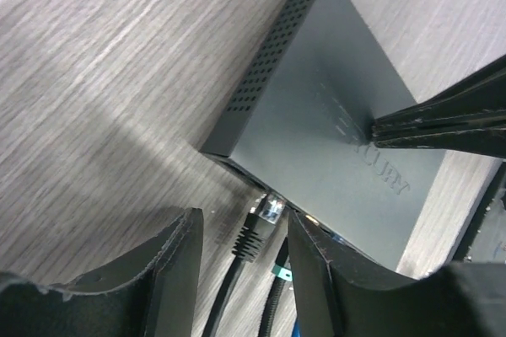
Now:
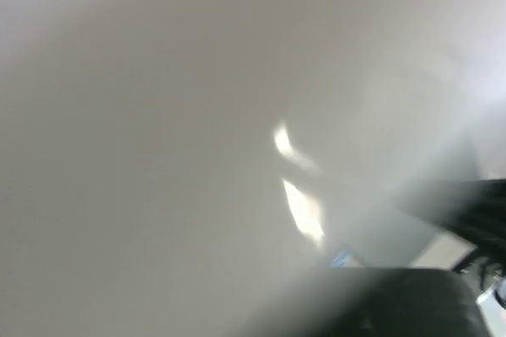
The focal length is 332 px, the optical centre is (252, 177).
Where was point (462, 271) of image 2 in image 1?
[486, 209]
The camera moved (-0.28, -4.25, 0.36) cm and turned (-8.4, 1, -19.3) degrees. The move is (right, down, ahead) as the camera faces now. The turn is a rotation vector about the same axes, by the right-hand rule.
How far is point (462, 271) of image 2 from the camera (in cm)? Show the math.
Same point in image 1: (486, 209)
Lens distortion: small
Without the rotation = (486, 209) rotated by (8.4, -1, 19.3) degrees = (458, 233)
Parallax in y = 233 - 271 = -38 px
Pixels from centre = 233 - 177 = 56 px
Depth = (focal length * move down - pixels from centre * move ahead) / parallax = (332 * (-4.25) - 56 * 0.36) / (-38) = (-1411 - 20.16) / (-38) = -1431.16 / (-38) = 37.7 cm
